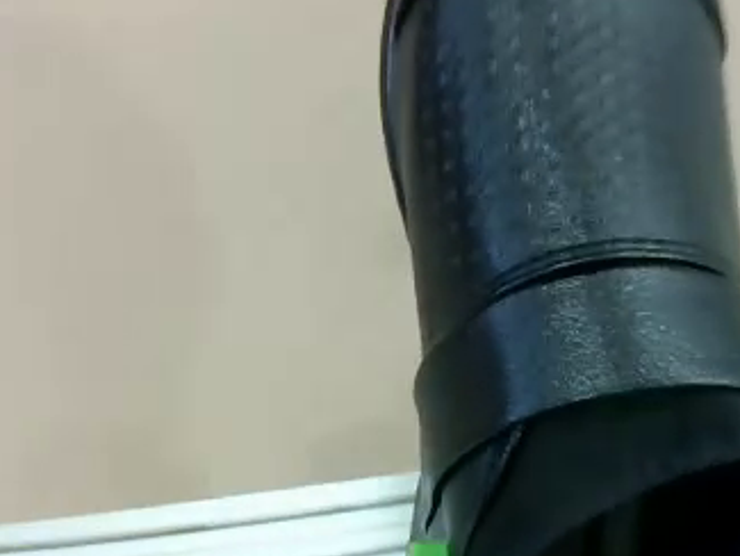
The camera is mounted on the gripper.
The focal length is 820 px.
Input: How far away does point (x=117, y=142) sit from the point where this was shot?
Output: Roughly 348 millimeters.
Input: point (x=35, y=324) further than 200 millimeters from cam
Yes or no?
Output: yes
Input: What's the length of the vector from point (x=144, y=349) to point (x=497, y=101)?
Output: I'd say 254 millimeters.
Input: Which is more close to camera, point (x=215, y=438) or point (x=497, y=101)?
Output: Point (x=497, y=101) is closer to the camera.
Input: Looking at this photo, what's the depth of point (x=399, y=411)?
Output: I'd say 350 millimeters.
